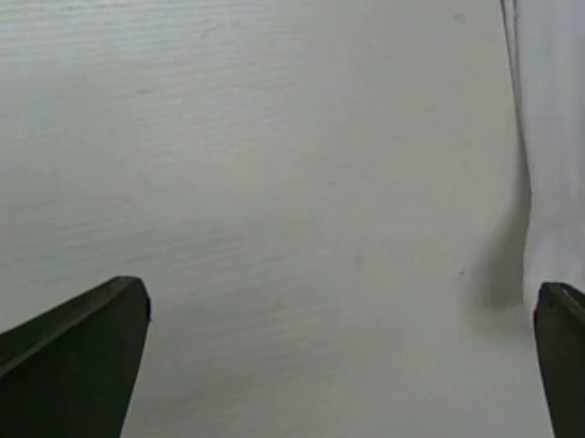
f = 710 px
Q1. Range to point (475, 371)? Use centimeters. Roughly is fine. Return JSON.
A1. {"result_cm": 34}

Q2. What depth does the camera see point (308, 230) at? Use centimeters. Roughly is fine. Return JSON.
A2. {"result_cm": 30}

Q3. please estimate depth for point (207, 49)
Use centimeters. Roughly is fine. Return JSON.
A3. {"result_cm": 29}

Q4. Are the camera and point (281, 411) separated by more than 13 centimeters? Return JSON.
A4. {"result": true}

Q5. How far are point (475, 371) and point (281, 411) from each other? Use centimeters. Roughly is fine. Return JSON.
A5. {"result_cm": 10}

